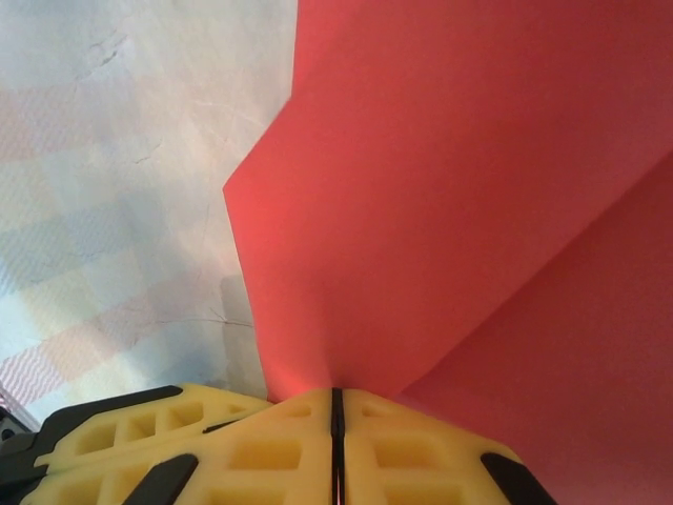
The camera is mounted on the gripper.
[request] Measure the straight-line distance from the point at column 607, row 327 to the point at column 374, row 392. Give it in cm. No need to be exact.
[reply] 5 cm
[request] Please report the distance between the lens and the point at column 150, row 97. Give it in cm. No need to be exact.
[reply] 10 cm
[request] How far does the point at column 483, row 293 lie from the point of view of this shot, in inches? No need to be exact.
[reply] 3 in
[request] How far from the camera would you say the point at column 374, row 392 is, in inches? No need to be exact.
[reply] 4 in
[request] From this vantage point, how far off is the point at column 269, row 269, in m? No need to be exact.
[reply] 0.10 m
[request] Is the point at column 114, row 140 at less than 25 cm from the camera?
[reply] Yes
